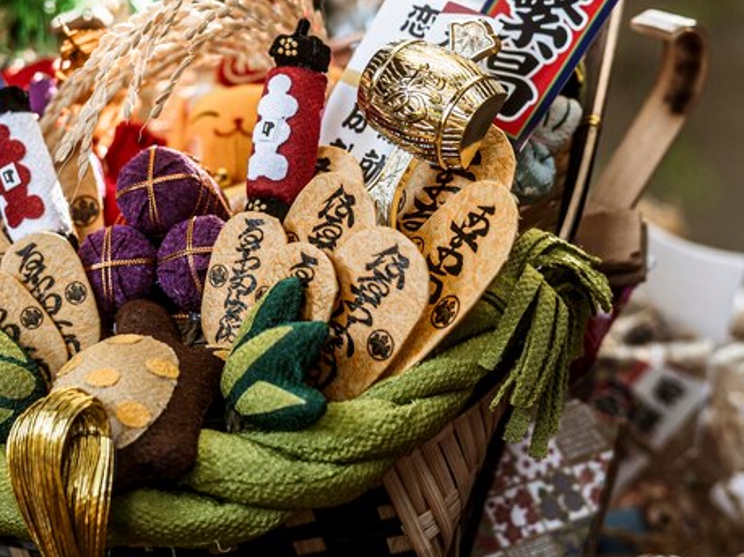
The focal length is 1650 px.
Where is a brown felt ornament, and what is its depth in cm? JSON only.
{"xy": [148, 393], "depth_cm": 62.5}
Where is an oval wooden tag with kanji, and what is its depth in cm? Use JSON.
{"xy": [460, 260], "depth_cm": 64.5}
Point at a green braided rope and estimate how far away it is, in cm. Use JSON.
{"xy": [341, 439], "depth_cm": 61.5}
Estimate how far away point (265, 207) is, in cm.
68.4
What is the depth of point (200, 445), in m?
0.623
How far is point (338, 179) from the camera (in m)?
0.678
